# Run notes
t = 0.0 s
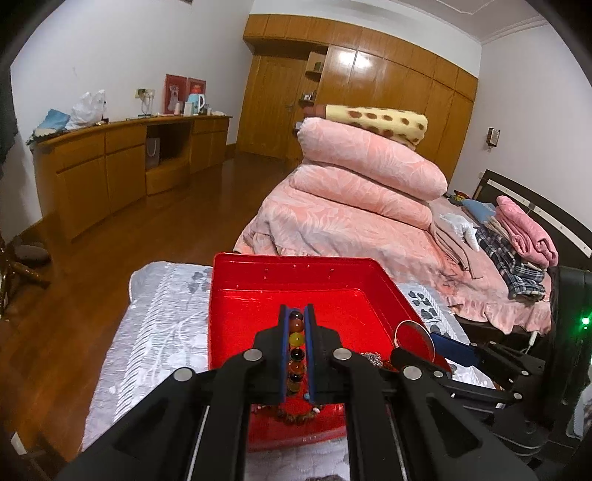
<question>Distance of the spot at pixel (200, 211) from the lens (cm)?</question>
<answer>150 cm</answer>
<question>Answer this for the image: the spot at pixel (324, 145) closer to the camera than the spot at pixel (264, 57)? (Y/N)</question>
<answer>Y</answer>
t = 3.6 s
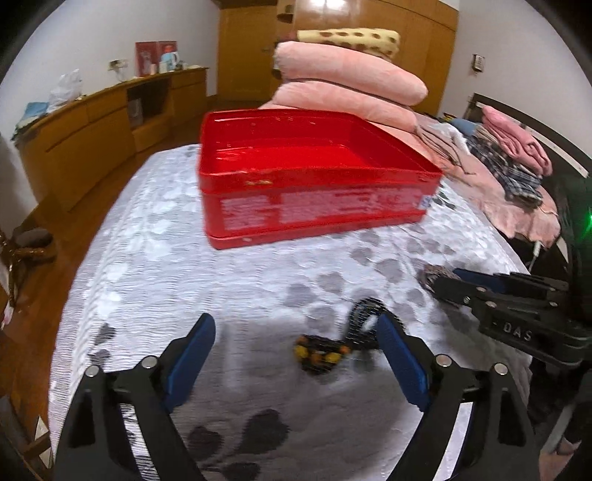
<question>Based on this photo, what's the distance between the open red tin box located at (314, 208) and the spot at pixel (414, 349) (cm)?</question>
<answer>13 cm</answer>
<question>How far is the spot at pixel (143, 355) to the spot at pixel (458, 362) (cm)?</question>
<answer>22 cm</answer>
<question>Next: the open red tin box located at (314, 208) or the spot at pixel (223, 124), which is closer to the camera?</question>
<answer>the open red tin box located at (314, 208)</answer>
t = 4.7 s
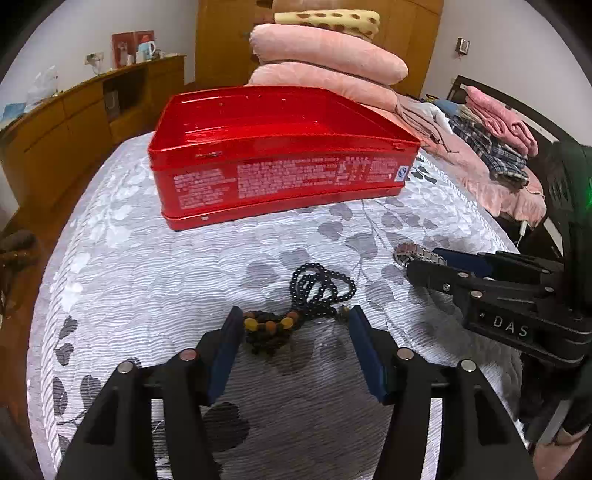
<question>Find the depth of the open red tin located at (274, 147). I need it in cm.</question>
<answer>14 cm</answer>
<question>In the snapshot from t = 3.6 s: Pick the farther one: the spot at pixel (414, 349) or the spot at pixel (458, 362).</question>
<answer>the spot at pixel (458, 362)</answer>
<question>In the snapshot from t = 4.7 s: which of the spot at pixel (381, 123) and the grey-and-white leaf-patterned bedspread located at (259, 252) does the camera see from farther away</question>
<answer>the spot at pixel (381, 123)</answer>
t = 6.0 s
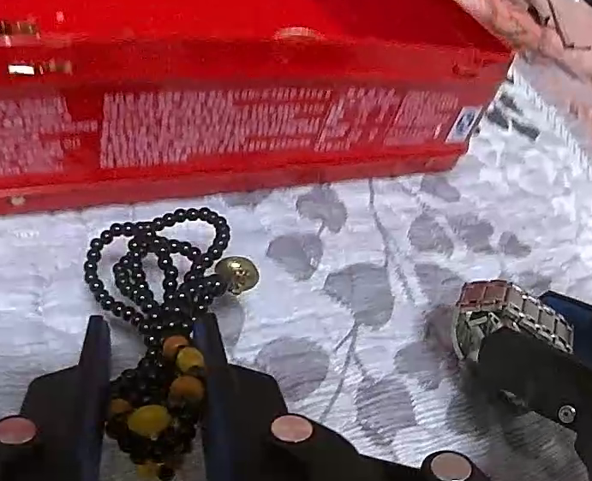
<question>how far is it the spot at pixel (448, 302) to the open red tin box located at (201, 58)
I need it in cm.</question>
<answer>13 cm</answer>
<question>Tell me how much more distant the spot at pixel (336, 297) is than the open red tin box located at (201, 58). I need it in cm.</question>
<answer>4 cm</answer>
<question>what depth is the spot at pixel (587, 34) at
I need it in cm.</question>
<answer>84 cm</answer>
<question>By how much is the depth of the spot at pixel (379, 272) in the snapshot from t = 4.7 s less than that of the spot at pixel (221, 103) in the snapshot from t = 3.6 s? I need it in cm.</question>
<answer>264 cm</answer>
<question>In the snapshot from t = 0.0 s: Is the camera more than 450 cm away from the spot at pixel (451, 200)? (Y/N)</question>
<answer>N</answer>
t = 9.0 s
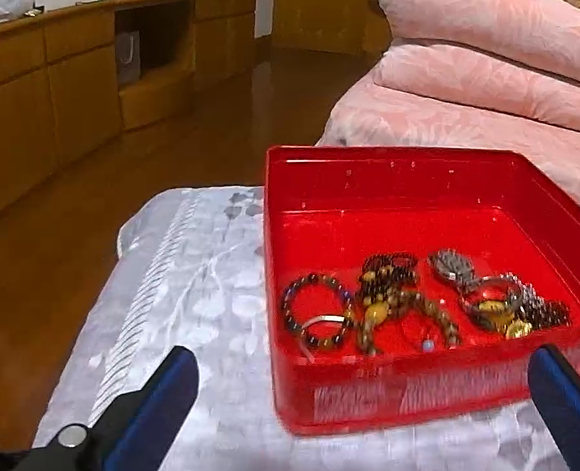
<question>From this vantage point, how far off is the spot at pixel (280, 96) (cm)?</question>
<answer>229 cm</answer>
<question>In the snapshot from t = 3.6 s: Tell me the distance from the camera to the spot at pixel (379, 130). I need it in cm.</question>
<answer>29 cm</answer>
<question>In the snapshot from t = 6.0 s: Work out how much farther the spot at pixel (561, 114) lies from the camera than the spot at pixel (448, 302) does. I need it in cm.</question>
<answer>16 cm</answer>
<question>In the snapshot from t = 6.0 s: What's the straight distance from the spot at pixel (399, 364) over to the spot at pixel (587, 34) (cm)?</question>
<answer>96 cm</answer>
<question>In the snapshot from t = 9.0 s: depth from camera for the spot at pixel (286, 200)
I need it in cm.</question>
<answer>37 cm</answer>
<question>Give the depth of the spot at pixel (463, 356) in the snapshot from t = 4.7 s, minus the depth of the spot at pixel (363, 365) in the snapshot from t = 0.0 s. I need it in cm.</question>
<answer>5 cm</answer>
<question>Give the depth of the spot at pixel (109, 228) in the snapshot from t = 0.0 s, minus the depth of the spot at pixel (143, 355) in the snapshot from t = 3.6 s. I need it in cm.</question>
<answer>96 cm</answer>
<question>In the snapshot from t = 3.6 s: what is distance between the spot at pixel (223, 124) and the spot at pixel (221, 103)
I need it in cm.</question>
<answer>342 cm</answer>
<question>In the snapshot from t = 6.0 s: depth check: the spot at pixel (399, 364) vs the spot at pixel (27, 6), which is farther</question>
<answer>the spot at pixel (27, 6)</answer>
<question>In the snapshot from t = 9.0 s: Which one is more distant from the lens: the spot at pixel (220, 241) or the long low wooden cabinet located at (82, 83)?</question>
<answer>the long low wooden cabinet located at (82, 83)</answer>
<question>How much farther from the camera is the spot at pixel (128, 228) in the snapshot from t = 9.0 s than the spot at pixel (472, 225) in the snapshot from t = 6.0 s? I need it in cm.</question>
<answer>25 cm</answer>
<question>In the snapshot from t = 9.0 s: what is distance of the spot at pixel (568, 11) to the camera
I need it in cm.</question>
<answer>67 cm</answer>
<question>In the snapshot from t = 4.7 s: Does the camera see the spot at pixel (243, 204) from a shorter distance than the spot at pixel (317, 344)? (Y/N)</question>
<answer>N</answer>
